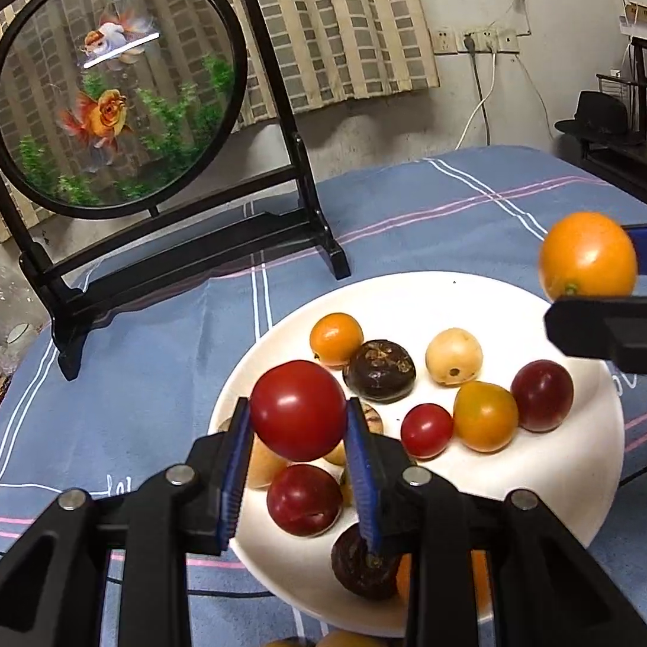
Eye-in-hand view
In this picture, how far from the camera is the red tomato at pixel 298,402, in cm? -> Somewhere near 10.4 centimeters.
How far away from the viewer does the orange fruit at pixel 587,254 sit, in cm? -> The orange fruit at pixel 587,254 sits about 7.6 centimeters away.
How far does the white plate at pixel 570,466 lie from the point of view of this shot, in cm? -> Approximately 14.8 centimeters.
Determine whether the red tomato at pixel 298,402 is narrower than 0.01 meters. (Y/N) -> N
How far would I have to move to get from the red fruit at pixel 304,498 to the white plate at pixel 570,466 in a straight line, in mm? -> Around 151 millimeters.
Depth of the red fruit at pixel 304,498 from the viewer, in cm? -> Depth: 16.0 centimeters.
